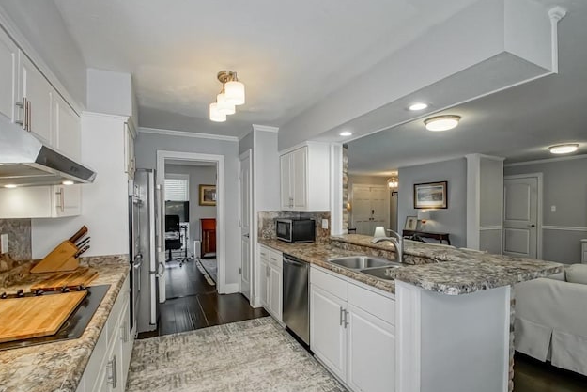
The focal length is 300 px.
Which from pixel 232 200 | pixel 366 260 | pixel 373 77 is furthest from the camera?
pixel 232 200

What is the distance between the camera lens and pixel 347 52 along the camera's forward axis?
2055mm

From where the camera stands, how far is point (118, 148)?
2453 mm

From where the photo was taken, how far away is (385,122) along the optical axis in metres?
2.52

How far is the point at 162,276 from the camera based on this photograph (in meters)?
4.14

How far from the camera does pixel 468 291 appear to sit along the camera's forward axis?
1334mm

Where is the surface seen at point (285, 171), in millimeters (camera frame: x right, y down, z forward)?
(-97, -319, 3888)

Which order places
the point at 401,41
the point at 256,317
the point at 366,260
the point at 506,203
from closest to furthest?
the point at 401,41 → the point at 366,260 → the point at 256,317 → the point at 506,203

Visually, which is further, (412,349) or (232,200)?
(232,200)

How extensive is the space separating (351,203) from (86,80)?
26.9 feet

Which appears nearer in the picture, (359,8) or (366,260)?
(359,8)

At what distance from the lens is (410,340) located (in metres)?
1.52

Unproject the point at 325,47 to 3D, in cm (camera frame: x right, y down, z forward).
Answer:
(22, -101, 201)

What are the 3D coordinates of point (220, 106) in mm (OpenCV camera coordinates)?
(-551, -672, 2240)

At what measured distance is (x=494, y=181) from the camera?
6.22m

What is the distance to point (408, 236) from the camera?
7.12 m

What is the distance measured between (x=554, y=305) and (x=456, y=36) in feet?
7.62

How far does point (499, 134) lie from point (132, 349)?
529 centimetres

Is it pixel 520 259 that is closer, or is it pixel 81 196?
pixel 520 259

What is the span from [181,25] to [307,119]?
1715 millimetres

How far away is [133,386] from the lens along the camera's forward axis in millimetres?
2218

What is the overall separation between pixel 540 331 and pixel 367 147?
3.41 metres

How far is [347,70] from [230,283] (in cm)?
347
